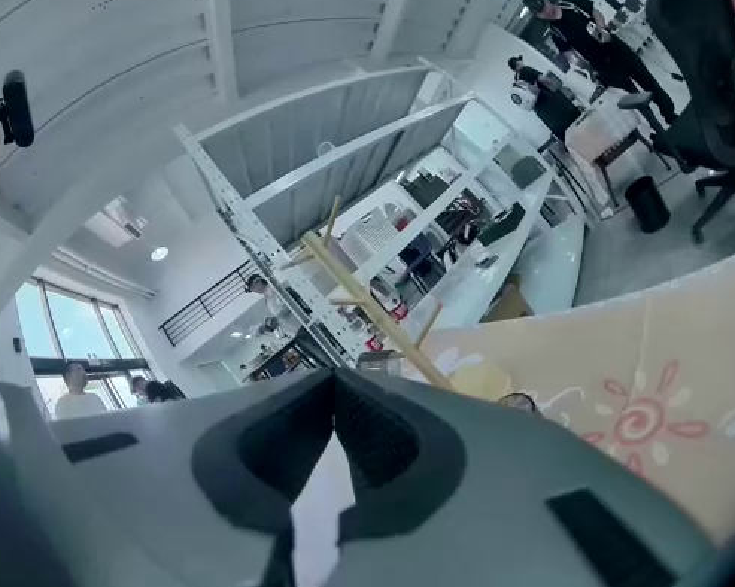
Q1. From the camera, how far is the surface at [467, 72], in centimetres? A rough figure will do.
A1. Around 295 cm

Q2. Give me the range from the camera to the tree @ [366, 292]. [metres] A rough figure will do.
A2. Around 0.30 m

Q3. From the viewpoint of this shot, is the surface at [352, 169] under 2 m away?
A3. Yes

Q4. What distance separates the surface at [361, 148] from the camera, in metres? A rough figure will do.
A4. Around 0.82 m

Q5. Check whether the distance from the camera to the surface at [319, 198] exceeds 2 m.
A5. No

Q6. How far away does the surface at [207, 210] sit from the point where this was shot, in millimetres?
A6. Around 4795 mm

